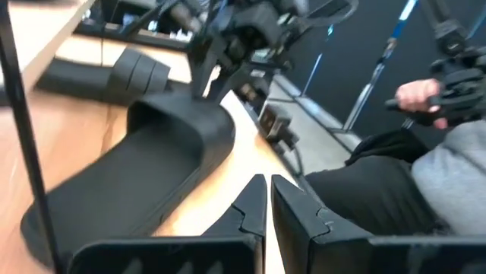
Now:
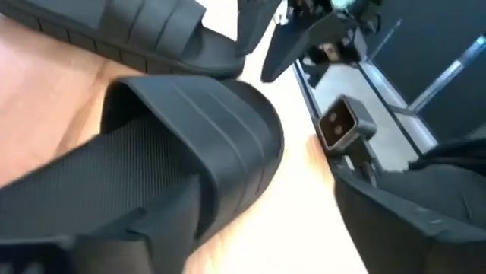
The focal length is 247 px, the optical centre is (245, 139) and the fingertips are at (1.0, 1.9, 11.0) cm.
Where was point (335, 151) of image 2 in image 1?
[270, 136]
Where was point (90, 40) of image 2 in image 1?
[98, 93]
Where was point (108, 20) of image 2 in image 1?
[113, 79]
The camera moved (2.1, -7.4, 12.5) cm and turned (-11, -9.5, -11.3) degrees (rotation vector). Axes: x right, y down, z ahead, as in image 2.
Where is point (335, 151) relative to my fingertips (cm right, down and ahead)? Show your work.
Match in image 1: (270, 136)
Lens distortion: small
Without the rotation = (270, 136) rotated by (11, 9.5, 11.3) degrees = (318, 97)
Shift in y = 97 - 151 = -54 px
Pixels from centre = 97 - 139 = -42 px
Depth = (focal length · move down - pixels from centre · move ahead) / shift = (247 · (-7.4) - (-42) · 12.5) / (-54) = (-1827.8 - (-525)) / (-54) = -1302.8 / (-54) = 24.1 cm
Right of the camera = (x - centre x) · depth / focal length = (335 - 245) · 24.1 / 247 = 8.8 cm
Down from the camera = (y - centre y) · depth / focal length = (151 - 139) · 24.1 / 247 = 1.2 cm
From the fingertips = (right, down, depth) - fingertips = (8.8, 1.2, 24.1) - (1.0, 1.9, 11.0) = (7.8, -0.7, 13.1) cm
Would the fingertips close on that exact spot? no
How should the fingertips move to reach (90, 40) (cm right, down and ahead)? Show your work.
Match in image 1: (98, 93)
Lens distortion: small
Without the rotation = (98, 93) rotated by (11, 9.5, 11.3) degrees = (157, 23)
Shift in x = 157 - 90 = 67 px
Pixels from centre = 157 - 245 = -88 px
Depth = (focal length · move right - pixels from centre · move ahead) / shift = (247 · 2.1 - (-88) · 12.5) / 67 = (518.7 - (-1100)) / 67 = 1618.7 / 67 = 24.2 cm
Right of the camera ≈ -15.3 cm
Down from the camera ≈ -9.8 cm
From the fingertips = (right, down, depth) - fingertips = (-15.3, -9.8, 24.2) - (1.0, 1.9, 11.0) = (-16.3, -11.7, 13.2) cm
Would the fingertips close on that exact spot? no
